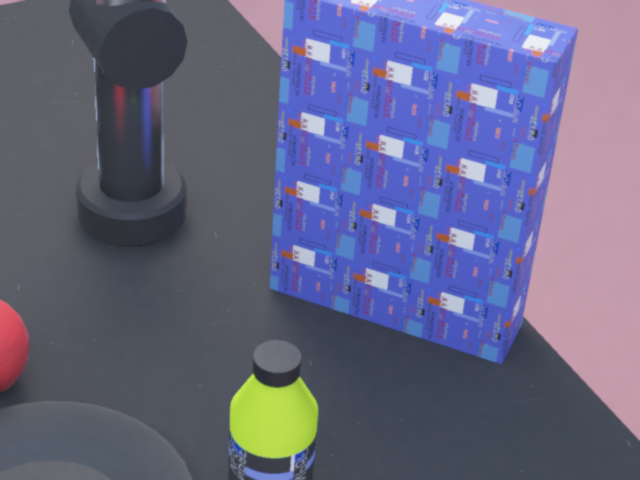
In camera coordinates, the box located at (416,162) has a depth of 42.0 inches.
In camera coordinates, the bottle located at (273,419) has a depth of 35.9 inches.
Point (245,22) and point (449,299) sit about 20.9 inches from each other.
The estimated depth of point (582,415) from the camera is 43.4 inches.
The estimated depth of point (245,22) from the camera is 60.8 inches.
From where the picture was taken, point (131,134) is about 46.5 inches away.
